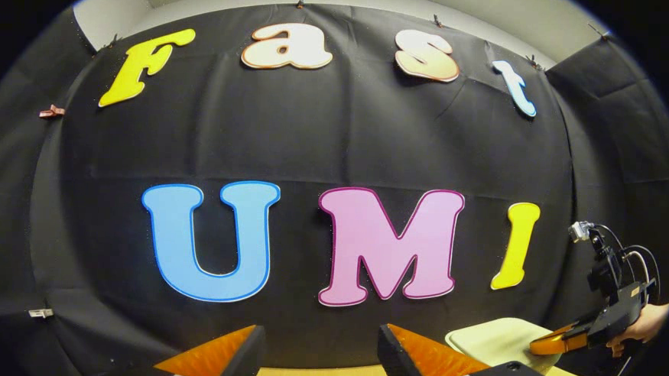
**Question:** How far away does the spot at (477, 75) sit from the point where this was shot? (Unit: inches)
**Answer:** 23.9

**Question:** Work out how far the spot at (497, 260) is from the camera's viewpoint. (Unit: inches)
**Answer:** 21.9

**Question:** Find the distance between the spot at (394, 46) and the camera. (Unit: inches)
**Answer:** 23.5

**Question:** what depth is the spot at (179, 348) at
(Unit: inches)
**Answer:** 18.0

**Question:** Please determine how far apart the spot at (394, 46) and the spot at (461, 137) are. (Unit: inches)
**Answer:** 14.0

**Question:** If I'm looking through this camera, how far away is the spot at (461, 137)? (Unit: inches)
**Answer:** 22.9

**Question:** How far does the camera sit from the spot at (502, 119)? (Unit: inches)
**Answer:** 23.6

